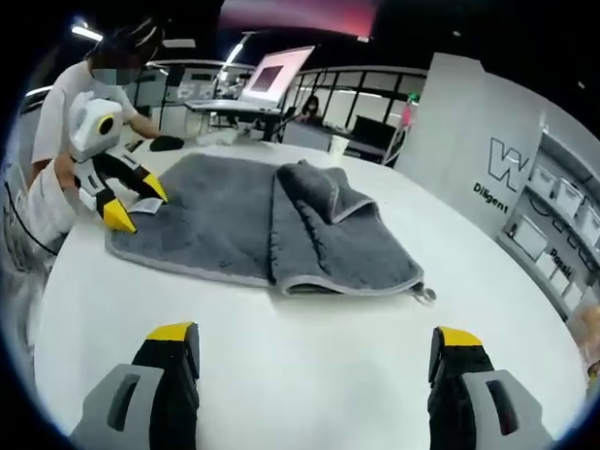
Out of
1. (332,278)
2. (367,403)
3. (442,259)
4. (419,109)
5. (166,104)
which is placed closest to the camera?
(367,403)

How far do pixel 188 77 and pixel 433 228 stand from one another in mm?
6491

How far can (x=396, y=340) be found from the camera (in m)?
0.146

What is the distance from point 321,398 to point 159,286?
0.490ft

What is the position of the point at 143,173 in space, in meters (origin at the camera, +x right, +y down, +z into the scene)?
(-0.213, -0.073, 0.213)

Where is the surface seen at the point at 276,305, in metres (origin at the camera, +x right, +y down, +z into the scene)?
(-0.019, 0.065, 0.157)

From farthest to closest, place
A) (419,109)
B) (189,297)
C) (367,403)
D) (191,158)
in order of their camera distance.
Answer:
(419,109)
(191,158)
(189,297)
(367,403)

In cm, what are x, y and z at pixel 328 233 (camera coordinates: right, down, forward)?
(3.1, 0.9, 22.4)

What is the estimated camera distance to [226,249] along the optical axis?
0.189 metres

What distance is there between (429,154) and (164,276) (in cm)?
289.2

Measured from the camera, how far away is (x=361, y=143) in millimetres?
2514

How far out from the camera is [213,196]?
0.272 metres

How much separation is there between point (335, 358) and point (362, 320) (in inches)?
1.89

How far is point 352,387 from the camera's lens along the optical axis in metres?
0.106

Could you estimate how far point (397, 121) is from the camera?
309.0 cm

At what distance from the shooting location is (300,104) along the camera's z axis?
535.7 centimetres

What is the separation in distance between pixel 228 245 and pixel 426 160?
2814mm

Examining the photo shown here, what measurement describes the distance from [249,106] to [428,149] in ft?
8.409

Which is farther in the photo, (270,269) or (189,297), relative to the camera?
(270,269)

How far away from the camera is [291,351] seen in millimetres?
124

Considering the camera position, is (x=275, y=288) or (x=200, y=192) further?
(x=200, y=192)

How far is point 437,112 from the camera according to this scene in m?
1.949

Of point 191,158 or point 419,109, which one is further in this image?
point 419,109
